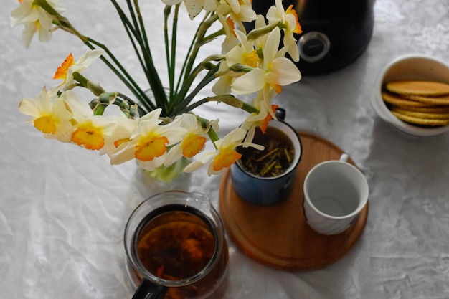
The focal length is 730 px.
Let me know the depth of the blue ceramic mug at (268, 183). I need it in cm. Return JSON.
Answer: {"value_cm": 87}
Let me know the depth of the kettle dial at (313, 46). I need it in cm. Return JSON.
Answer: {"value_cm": 96}
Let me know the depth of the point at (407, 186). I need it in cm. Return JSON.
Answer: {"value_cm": 95}
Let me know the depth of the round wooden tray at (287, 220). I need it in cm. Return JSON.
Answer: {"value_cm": 92}
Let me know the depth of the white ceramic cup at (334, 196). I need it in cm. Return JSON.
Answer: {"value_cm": 92}
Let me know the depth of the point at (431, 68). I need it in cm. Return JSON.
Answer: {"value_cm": 97}
